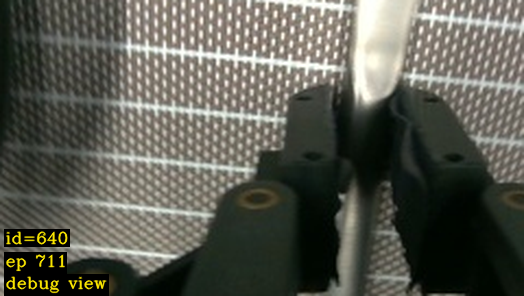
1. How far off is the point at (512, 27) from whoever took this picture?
9.3 centimeters
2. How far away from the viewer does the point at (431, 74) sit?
9.8 centimeters
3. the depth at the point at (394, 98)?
9.3 centimeters
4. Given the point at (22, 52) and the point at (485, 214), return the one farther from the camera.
The point at (22, 52)
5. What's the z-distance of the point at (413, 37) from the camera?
9.7 centimeters
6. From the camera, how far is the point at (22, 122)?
11.6 centimeters
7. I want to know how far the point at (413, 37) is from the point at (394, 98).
1.5 centimeters
